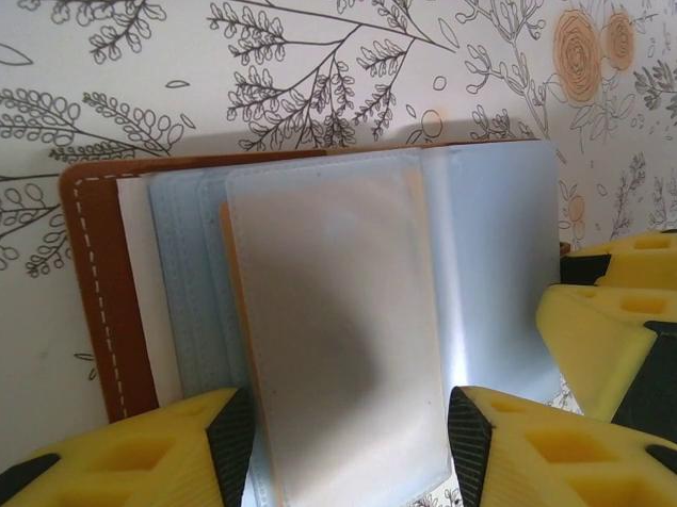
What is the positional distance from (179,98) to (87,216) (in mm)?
32

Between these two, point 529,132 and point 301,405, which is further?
point 529,132

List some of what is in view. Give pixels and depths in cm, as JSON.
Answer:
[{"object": "frosted sleeve", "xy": [338, 295], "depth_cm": 10.1}, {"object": "orange-tan credit card", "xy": [240, 279], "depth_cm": 8.9}]

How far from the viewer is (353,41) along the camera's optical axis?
0.377 ft

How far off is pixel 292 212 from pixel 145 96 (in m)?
0.039

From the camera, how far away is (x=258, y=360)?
0.301 feet

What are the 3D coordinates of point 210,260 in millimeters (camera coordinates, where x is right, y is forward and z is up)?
(-27, 88, -1)

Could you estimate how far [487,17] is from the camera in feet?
0.475

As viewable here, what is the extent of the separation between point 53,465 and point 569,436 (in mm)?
81

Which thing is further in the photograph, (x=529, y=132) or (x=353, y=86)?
(x=529, y=132)

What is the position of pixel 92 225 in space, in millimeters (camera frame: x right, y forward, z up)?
(-48, 81, 6)

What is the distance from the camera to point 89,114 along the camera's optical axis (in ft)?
0.269

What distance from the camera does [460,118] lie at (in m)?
0.140

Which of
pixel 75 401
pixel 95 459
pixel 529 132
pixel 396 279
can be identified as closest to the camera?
pixel 95 459

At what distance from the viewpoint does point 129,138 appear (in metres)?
0.086

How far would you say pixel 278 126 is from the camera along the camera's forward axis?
4.10 inches

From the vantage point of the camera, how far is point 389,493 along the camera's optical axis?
0.114 m

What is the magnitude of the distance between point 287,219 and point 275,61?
42mm
